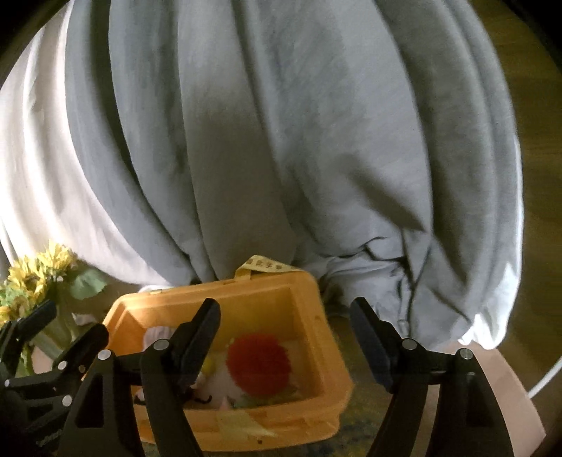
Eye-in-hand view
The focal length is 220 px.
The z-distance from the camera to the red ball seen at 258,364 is 216 mm.
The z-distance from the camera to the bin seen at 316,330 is 195 mm.
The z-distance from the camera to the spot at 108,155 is 209 mm.
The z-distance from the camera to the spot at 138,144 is 225 mm.
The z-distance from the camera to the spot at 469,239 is 176 mm.
